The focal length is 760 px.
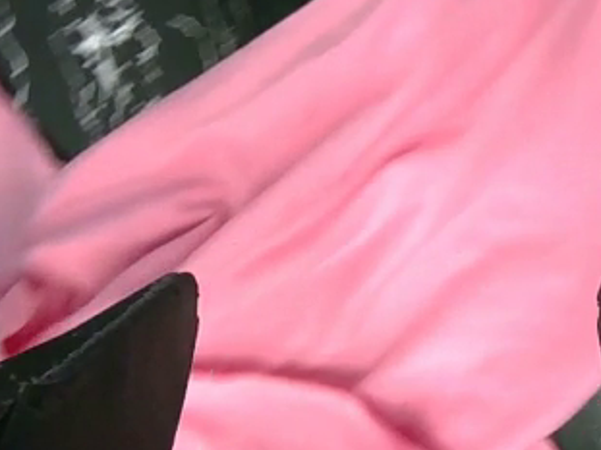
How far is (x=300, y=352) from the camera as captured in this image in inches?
16.05

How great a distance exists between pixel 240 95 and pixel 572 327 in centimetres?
19.1

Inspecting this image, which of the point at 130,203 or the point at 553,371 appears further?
the point at 130,203

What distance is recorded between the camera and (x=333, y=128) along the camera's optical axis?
1.178 feet

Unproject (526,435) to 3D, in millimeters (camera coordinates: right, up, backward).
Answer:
(104, -97, -340)

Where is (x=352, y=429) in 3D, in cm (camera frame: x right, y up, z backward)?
(2.8, -10.5, -39.4)

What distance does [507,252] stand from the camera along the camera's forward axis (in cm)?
34.2

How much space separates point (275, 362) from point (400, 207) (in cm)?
12.0

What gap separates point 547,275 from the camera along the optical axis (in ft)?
1.089

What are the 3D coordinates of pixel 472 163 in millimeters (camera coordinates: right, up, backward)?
(77, 27, -330)

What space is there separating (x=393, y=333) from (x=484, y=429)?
6.4 cm

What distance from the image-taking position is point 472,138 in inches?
12.81

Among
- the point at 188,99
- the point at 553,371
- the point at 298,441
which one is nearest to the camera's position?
the point at 553,371

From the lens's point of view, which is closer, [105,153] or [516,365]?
[516,365]

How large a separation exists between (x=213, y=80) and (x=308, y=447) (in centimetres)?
19.8

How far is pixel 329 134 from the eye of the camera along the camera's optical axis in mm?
358

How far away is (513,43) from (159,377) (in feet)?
0.771

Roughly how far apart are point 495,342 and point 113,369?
0.268m

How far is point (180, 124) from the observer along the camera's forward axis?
15.52 inches

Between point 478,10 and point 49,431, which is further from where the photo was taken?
point 478,10

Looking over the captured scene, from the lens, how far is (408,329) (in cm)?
37.5

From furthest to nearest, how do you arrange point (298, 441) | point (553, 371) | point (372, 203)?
point (298, 441)
point (372, 203)
point (553, 371)

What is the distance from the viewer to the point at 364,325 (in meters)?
0.388
